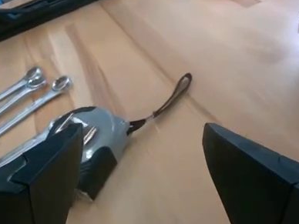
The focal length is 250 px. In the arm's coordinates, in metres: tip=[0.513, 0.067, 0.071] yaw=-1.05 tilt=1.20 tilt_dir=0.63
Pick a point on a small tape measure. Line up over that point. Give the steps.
Small tape measure: at (90, 139)
Where the gripper would land: (178, 208)
Offset right in the image ≈ -0.054 m
Offset up in the image ≈ 0.044 m
Image right, in the arm's axes = (cos(yaw), sin(yaw)) = (cos(-1.05), sin(-1.05)) = (0.498, -0.867)
Image up, in the arm's axes = (-sin(yaw), cos(yaw)) = (0.867, 0.498)
Move = offset right × image right + offset up × image up = -0.054 × (0.498, -0.867) + 0.044 × (0.867, 0.498) = (0.011, 0.069) m
New position = tip + move = (0.513, 0.067) + (0.011, 0.069) = (0.524, 0.136) m
Distance to move = √(0.011² + 0.069²) = 0.070 m
Lined up to begin with (within 0.02 m)? 0.070 ≥ 0.02, so no
